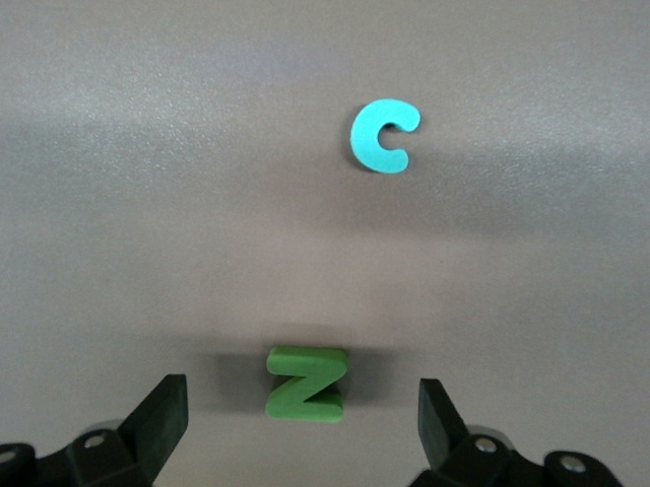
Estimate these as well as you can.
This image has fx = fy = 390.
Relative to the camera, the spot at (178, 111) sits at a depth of 14.1 centimetres.
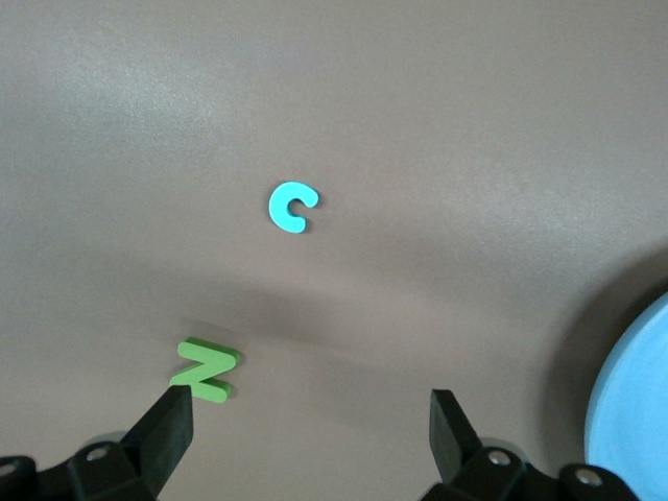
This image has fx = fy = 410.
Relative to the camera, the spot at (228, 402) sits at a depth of 22.8 centimetres.
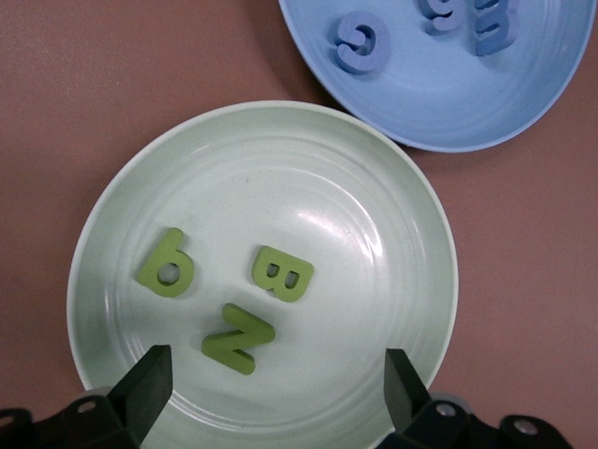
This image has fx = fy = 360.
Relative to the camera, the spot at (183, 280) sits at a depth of 18.2 centimetres.
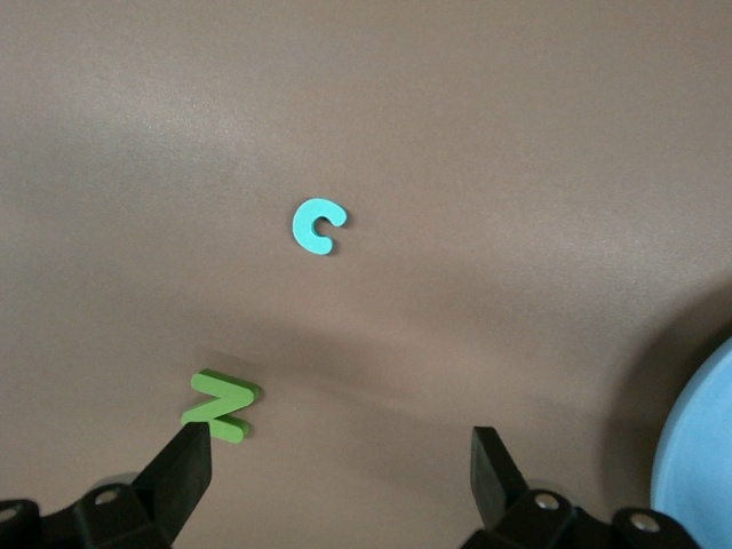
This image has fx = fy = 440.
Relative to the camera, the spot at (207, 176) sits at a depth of 20.7 centimetres.
